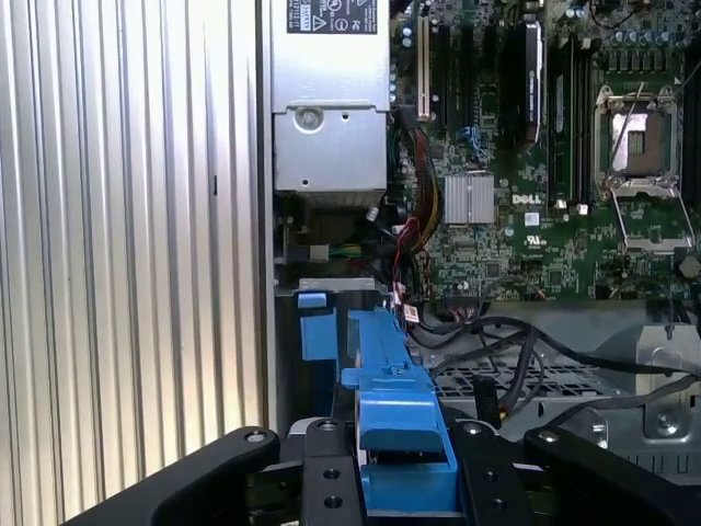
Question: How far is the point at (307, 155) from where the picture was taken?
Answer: 9.8 inches

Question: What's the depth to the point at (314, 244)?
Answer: 12.7 inches

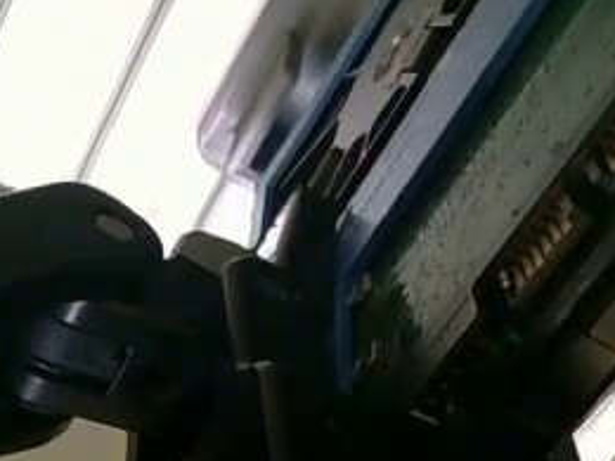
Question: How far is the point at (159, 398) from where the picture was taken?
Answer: 4.3 inches

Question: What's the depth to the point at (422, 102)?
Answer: 5.2 inches

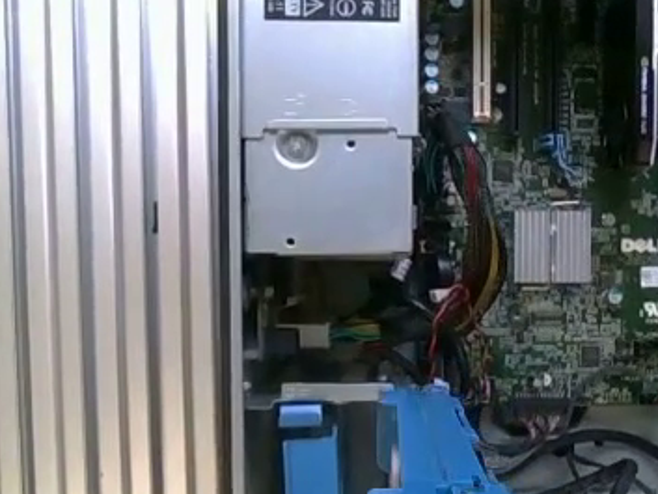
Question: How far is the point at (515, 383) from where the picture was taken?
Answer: 16.9 inches

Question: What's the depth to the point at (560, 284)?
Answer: 16.8 inches

